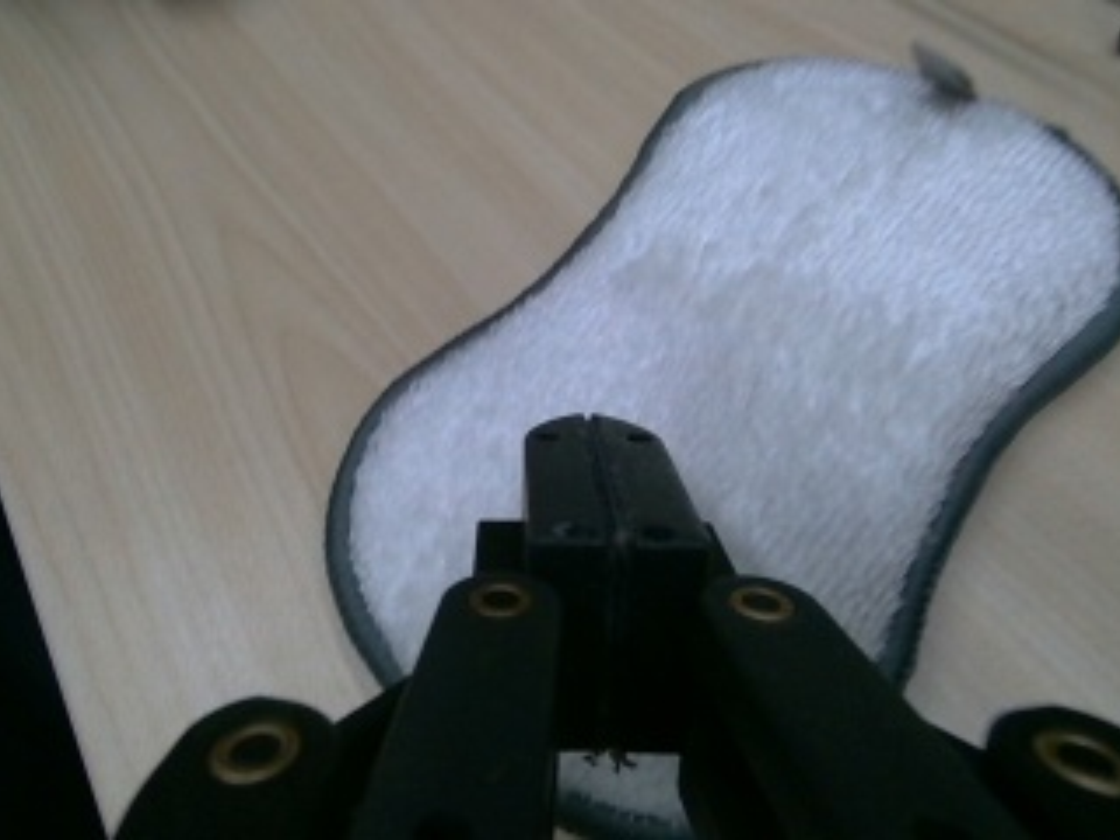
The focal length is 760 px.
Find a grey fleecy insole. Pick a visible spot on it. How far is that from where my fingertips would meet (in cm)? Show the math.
Where the fingertips would meet: pixel (570, 464), depth ≈ 11.2 cm
Grey fleecy insole: pixel (848, 278), depth ≈ 15.1 cm
Forward = object depth − fingertip depth = 15.1 − 11.2 = 3.9 cm
Right of the fingertips ≈ 5.9 cm
Down from the fingertips ≈ -3.5 cm
Straight-line distance = √(forward² + right² + down²) = √(3.9² + 5.9² + (-3.5)²) = 7.9 cm
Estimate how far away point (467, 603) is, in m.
0.070
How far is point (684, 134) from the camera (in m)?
0.178
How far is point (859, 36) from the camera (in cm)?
19.4
